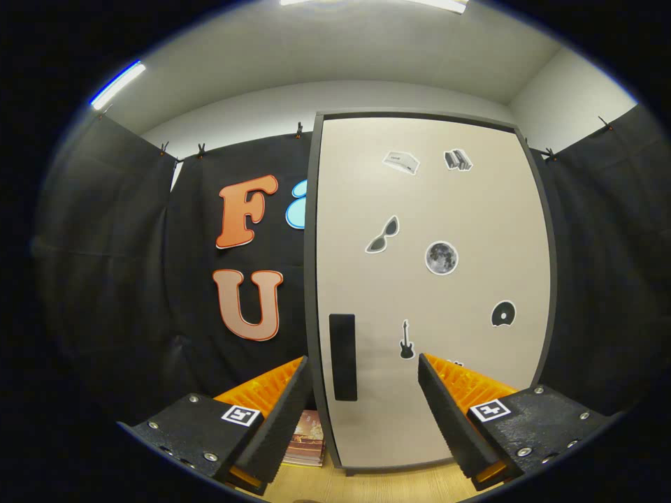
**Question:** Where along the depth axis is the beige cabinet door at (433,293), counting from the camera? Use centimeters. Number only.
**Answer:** 28.1

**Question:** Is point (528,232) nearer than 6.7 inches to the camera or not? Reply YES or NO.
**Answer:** NO

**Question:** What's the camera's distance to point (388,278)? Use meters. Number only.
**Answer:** 0.292

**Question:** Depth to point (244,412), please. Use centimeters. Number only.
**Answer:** 6.9

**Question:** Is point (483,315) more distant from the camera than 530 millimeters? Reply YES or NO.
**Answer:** NO

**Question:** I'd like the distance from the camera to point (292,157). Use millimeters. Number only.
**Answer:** 909

